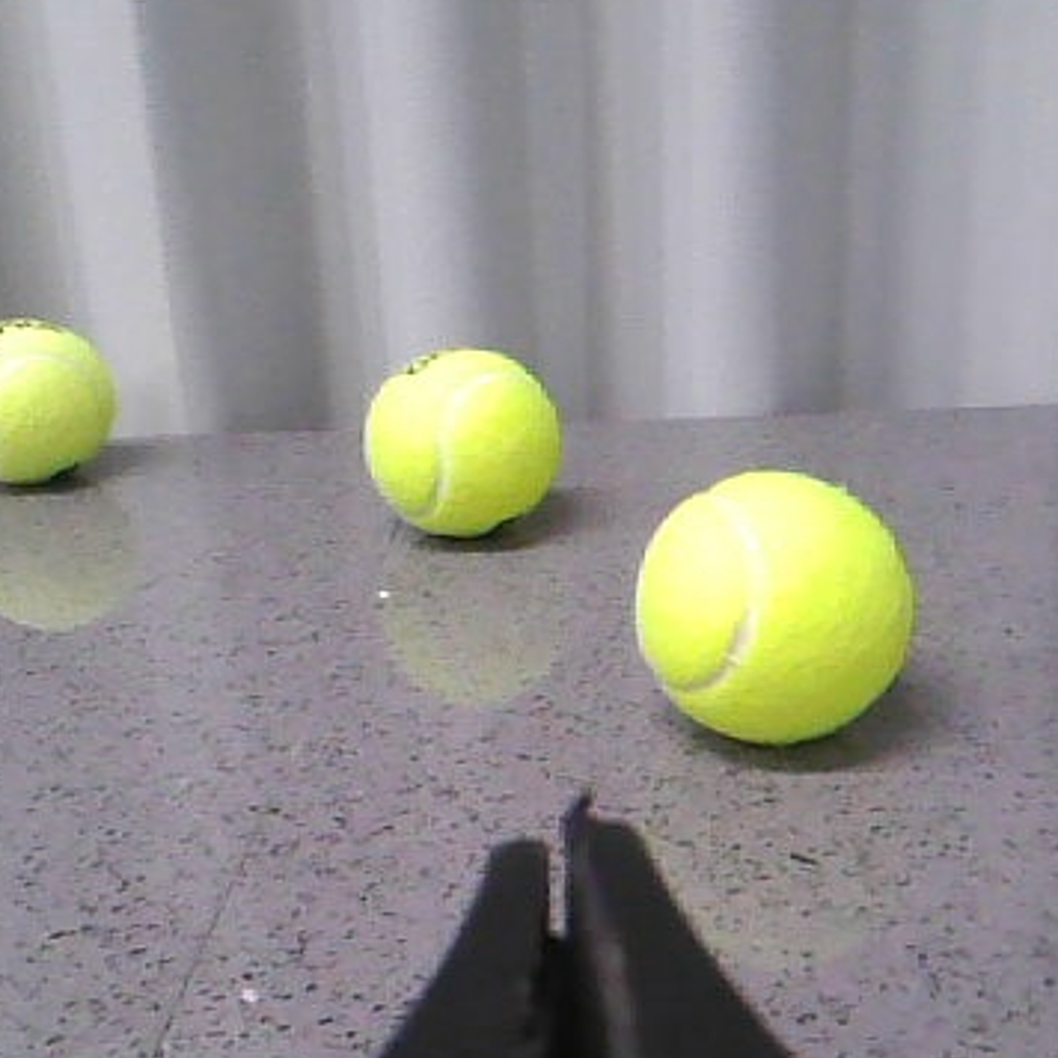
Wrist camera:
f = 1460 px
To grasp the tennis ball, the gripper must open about 6.6 cm.
